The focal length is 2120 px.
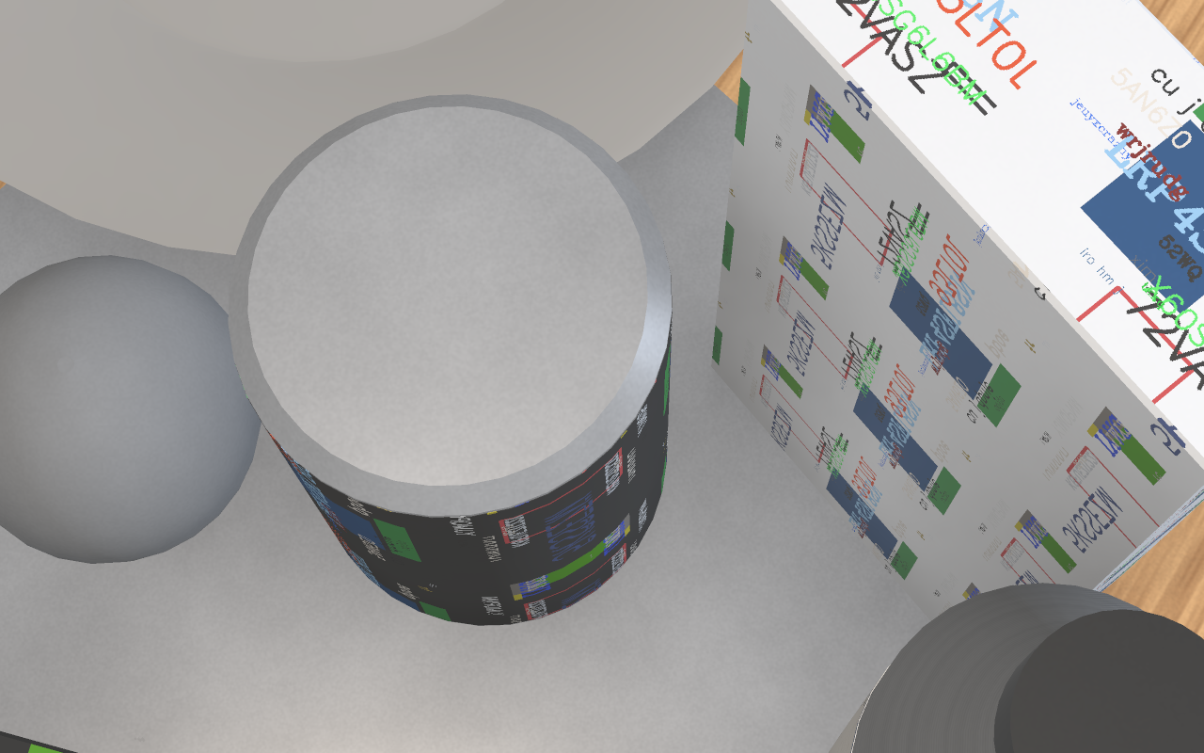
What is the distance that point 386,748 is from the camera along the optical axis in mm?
437

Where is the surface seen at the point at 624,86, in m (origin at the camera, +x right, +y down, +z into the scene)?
(0.005, -0.063, 0.462)

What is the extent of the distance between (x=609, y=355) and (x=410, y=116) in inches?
2.13

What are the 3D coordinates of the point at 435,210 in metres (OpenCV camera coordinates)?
(-0.028, -0.028, 0.353)

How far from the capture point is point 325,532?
1.476 feet

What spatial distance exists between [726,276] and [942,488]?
0.197 ft

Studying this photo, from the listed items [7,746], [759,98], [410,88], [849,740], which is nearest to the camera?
[759,98]

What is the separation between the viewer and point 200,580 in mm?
448

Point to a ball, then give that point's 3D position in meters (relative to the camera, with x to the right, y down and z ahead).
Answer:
(117, 410), at (-0.091, 0.006, 0.397)

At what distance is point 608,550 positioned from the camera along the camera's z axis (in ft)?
1.359

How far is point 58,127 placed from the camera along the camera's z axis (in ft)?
1.519

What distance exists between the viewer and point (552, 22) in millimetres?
474

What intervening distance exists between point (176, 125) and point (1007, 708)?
0.263m

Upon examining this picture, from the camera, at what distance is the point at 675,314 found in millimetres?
462

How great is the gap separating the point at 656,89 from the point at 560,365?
5.21 inches

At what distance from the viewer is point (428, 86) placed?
0.470m

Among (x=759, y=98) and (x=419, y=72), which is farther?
(x=419, y=72)

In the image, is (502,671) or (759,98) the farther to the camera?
(502,671)
